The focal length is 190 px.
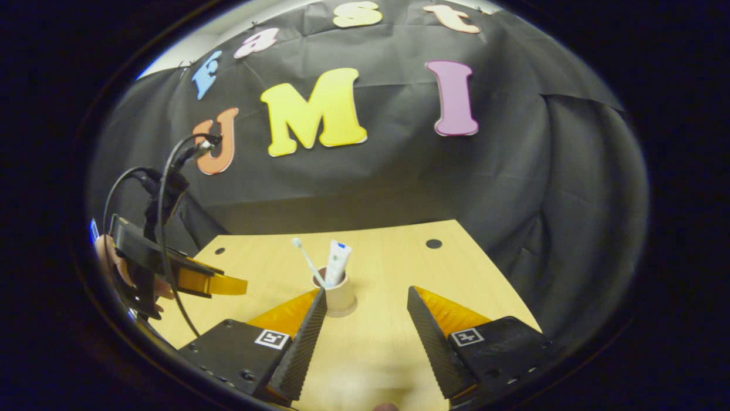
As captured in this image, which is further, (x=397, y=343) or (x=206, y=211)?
(x=206, y=211)

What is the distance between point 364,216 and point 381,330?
0.441 metres

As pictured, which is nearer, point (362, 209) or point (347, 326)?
point (347, 326)

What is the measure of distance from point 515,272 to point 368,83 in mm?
1100

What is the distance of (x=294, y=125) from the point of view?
21.68 inches

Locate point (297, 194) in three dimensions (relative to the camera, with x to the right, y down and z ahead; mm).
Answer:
(-236, -44, 627)

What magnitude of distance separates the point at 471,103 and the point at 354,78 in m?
0.382

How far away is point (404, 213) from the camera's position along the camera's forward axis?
0.659m

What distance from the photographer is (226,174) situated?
23.92 inches

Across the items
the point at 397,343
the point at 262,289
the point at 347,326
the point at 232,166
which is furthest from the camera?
the point at 232,166

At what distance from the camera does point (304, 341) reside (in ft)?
0.241

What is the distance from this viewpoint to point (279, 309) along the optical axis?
10.0 cm

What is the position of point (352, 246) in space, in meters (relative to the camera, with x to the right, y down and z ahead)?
(-0.041, 0.150, 0.598)

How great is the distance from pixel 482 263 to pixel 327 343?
44.6cm

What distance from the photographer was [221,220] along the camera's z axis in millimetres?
688

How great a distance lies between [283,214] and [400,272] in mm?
480

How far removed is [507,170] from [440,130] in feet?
0.993

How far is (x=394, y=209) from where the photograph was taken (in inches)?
25.67

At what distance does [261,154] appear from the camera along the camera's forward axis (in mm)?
589

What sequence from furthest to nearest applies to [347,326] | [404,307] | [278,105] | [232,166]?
1. [232,166]
2. [278,105]
3. [404,307]
4. [347,326]

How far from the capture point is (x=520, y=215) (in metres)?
0.568

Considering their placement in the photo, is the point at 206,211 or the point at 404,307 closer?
the point at 404,307

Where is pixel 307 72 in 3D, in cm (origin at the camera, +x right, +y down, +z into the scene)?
(-19.8, -51.9, 46.9)
